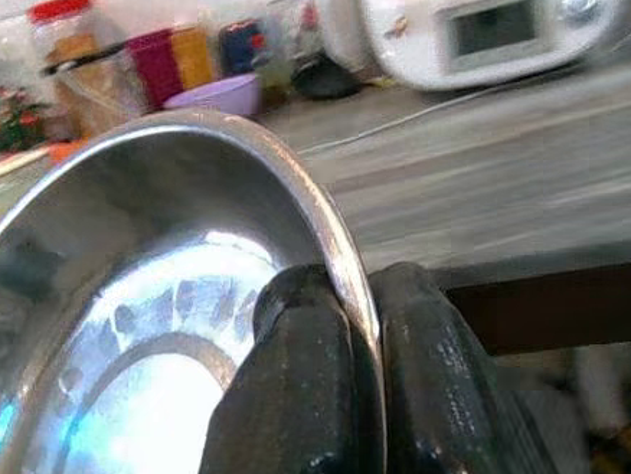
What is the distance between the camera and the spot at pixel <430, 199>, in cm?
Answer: The camera is 41.1 centimeters from the spot at pixel <430, 199>.
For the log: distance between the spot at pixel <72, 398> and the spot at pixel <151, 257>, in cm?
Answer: My estimate is 4.9 centimeters.
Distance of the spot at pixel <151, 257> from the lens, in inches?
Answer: That's 6.7 inches.
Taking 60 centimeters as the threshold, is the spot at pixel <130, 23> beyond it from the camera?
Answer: Yes.
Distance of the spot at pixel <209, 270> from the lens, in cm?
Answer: Estimated at 15.6 centimeters.
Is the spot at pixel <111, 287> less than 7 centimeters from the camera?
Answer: No.
